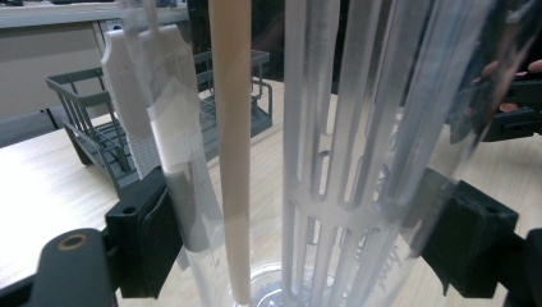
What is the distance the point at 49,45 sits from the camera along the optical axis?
1235 millimetres

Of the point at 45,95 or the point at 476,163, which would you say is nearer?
the point at 476,163

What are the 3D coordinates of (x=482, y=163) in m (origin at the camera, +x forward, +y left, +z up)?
(0.324, -0.249, -0.011)

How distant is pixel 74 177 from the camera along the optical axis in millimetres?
301

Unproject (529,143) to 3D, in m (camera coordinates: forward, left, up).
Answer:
(0.362, -0.340, 0.013)

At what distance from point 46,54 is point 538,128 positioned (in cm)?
165.4

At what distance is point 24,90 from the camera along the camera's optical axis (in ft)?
4.051

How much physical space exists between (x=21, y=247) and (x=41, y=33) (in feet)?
4.615

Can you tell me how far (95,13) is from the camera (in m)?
1.286

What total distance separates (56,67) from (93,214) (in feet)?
4.619

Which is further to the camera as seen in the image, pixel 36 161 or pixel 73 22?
pixel 73 22

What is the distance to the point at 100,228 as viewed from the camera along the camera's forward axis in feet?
0.776

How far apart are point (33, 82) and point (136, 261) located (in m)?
1.611

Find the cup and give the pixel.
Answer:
(358, 160)

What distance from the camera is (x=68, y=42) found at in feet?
4.200

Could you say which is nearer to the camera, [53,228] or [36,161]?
[53,228]

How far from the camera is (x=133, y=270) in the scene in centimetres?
6.9

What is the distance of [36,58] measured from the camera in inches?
48.05
